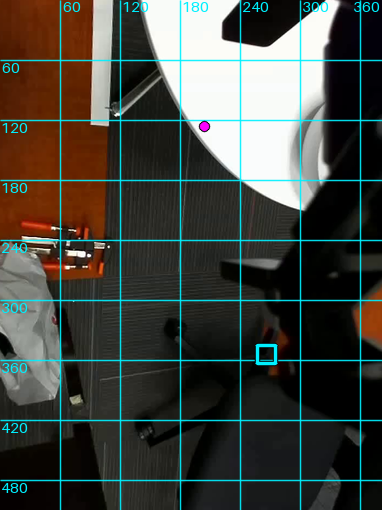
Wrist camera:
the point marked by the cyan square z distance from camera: 1.393 m
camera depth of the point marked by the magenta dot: 0.437 m
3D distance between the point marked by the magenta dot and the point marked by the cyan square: 1.099 m
